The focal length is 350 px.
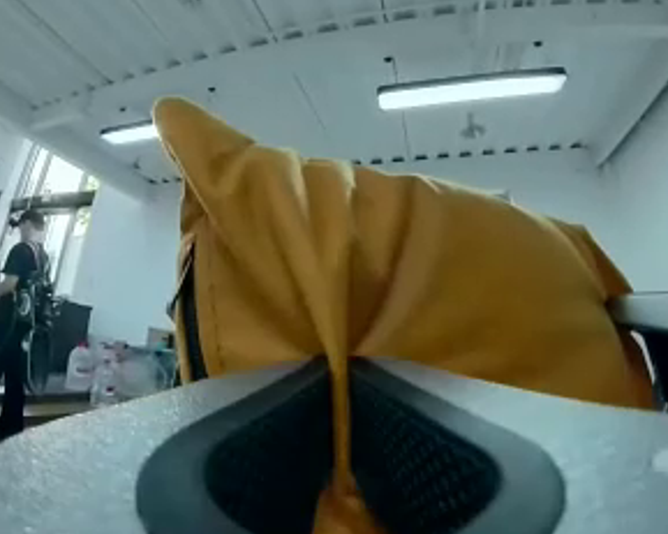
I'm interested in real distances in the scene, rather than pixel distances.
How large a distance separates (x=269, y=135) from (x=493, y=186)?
2.419 metres

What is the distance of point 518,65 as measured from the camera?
6.735 feet

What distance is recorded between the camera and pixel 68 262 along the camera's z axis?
4.762m

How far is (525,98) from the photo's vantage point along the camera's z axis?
241.6 cm

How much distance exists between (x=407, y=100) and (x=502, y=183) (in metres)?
1.986

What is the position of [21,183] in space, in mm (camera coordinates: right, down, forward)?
(-5962, -1266, 5241)

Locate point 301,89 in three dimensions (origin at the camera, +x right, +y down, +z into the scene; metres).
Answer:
(-0.262, -1.386, 2.483)

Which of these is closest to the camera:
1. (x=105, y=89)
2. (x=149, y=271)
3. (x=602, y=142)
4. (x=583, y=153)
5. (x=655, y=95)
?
(x=655, y=95)

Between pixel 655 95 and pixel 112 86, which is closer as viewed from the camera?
pixel 655 95

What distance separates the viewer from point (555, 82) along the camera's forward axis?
5.620ft

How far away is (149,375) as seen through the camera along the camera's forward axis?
342.6 cm

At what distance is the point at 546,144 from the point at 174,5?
3.611m

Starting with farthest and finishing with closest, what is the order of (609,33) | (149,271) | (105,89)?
1. (149,271)
2. (105,89)
3. (609,33)

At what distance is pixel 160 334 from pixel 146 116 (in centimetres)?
248.2

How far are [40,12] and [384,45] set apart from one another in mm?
2424

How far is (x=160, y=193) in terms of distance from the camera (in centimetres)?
444.9

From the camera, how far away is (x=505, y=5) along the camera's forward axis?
156.0 cm

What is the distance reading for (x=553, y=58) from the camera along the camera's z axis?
192.9cm

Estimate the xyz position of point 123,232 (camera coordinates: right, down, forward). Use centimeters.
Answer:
(-297.8, -38.8, 453.4)

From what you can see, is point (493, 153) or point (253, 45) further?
point (493, 153)

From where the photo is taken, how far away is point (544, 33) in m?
1.550

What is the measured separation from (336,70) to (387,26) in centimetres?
57.1

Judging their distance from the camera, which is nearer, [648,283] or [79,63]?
[79,63]
